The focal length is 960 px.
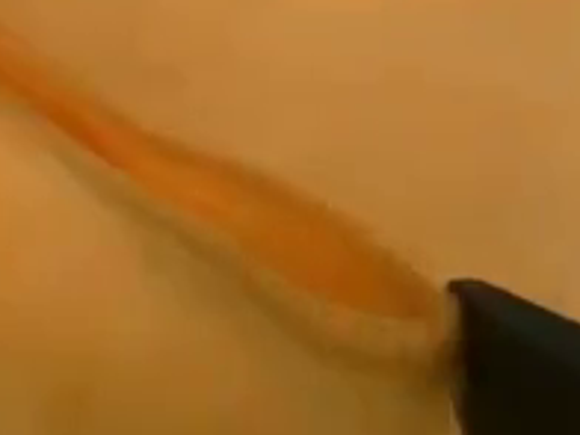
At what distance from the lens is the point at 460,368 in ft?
0.358

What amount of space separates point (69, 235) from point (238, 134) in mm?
37

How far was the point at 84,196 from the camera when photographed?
0.177 metres

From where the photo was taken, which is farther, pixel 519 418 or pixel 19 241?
pixel 19 241

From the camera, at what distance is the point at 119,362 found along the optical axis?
0.531 feet

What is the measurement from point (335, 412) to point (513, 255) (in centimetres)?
4.2

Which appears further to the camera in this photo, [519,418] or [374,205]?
[374,205]

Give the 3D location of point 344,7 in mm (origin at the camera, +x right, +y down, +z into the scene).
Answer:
(10, -42, 193)

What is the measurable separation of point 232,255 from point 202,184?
1.5cm

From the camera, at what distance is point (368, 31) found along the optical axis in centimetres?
19.1

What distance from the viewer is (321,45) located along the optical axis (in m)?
0.189

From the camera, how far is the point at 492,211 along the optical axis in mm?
175

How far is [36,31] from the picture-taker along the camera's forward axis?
193 mm

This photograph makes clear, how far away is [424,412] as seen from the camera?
156 mm

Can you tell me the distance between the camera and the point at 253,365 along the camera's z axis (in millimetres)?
161

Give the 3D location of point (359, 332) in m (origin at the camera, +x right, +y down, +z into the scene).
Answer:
(0.010, 0.018, 0.160)

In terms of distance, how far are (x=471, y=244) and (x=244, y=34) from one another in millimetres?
60

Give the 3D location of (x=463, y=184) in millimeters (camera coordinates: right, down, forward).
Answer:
(30, -6, 177)

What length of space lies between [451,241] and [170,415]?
0.057 metres

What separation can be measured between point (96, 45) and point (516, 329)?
12.1 cm
